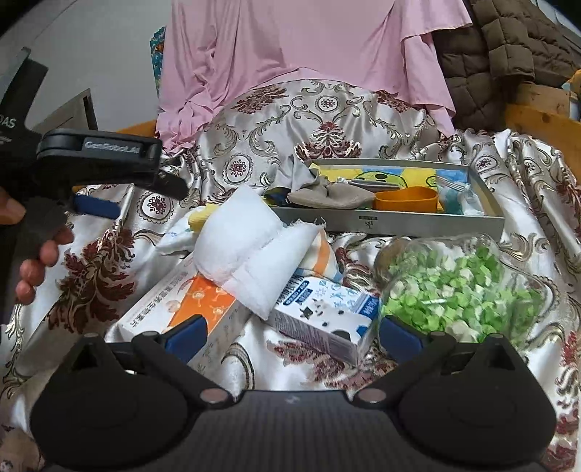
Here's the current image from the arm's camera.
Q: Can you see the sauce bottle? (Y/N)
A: N
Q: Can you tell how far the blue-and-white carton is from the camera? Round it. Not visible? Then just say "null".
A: 0.22 m
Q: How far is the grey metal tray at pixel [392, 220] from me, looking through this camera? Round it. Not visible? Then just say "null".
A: 0.31 m
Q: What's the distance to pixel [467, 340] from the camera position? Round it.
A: 0.15 m
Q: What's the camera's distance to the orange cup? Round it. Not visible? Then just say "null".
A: 0.33 m
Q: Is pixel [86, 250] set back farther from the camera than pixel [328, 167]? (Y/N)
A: N
